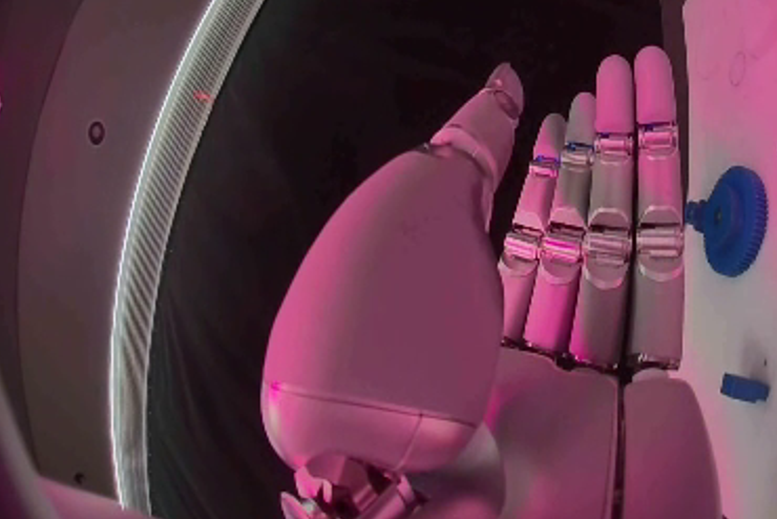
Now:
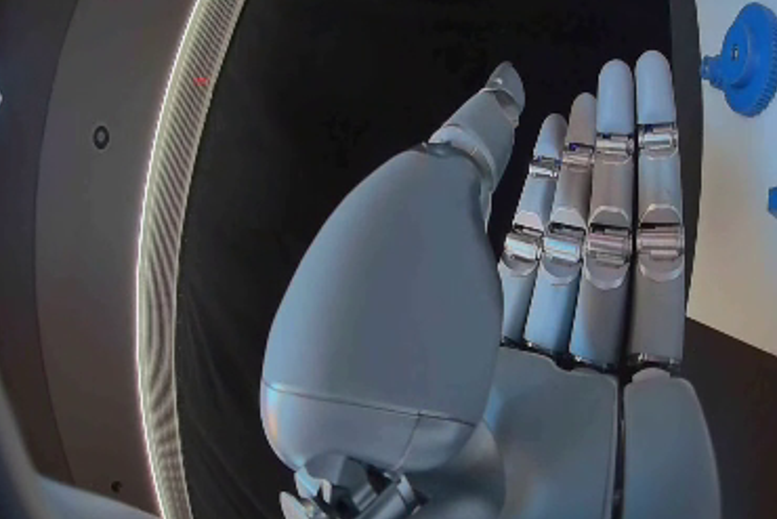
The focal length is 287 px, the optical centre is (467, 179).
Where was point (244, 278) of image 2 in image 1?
[225, 301]
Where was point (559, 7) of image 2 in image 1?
[556, 87]
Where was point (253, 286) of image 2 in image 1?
[233, 312]
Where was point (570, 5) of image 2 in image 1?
[567, 86]
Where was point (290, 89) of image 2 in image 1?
[287, 123]
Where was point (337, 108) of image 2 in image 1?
[330, 153]
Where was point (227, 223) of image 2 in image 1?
[213, 243]
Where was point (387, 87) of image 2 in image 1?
[381, 143]
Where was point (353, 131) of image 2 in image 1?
[345, 181]
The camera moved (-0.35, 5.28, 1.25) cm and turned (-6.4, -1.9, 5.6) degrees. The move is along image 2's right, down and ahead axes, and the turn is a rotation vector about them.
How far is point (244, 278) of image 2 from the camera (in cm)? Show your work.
Same point in image 1: (225, 301)
Lens distortion: too large to triangulate
Estimated depth ≈ 75.6 cm
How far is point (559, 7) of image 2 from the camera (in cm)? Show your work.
Same point in image 1: (556, 87)
Lens distortion: too large to triangulate
Estimated depth ≈ 57.8 cm
